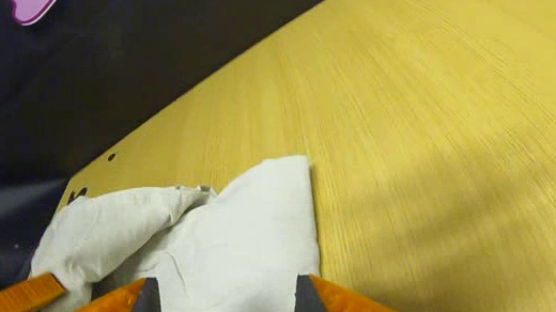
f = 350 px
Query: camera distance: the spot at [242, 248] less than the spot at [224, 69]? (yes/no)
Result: yes
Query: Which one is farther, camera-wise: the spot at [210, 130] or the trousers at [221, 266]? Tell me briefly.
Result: Probably the spot at [210, 130].
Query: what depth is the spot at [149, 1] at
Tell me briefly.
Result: About 19.1 inches from the camera.
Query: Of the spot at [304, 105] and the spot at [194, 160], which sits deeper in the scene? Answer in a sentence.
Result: I think the spot at [194, 160].
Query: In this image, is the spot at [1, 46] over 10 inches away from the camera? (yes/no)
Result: yes
